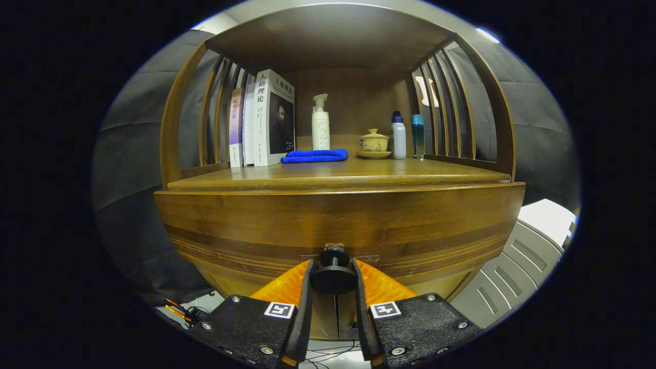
In this image, is the drawer knob at column 333, row 277 over 1.9 in away from the camera?
Answer:
Yes.
How much more depth does the point at column 235, row 139 have than the point at column 393, row 211, in inches? Reply in plain English.
Answer:
Behind the point at column 393, row 211, at a greater camera distance, sits the point at column 235, row 139, by 7.2 in.
Checking: how far is the cloth at column 315, row 155 from my camera right now, in inches? Reply in plain English.
Answer:
The estimated depth of the cloth at column 315, row 155 from the camera is 13.7 in.
Report the depth value at the point at column 332, row 233. Use inches. Reply in plain English.
Answer:
The point at column 332, row 233 lies at roughly 5.8 in from the camera.
Range to the point at column 243, row 241, in inches? Reply in plain English.
Answer:
The z-distance from the camera to the point at column 243, row 241 is 6.1 in.
